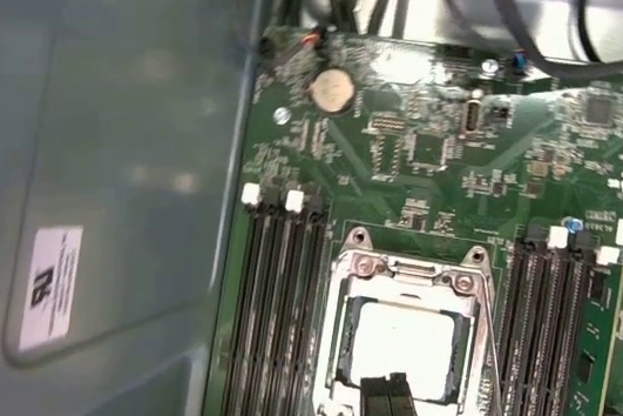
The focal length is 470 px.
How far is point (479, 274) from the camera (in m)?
0.211
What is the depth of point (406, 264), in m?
0.213
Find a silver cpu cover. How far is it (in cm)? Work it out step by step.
Location: (412, 316)
Opposite edges: (322, 328), (493, 351)
Size in the image = √((493 − 322)² + (351 − 328)²) = 173 px
Physical size ≈ 7.9 cm
Distance = focal length × physical size ÷ size in the image = 470 × 7.9 ÷ 173 = 21.5 cm
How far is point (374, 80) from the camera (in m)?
0.222
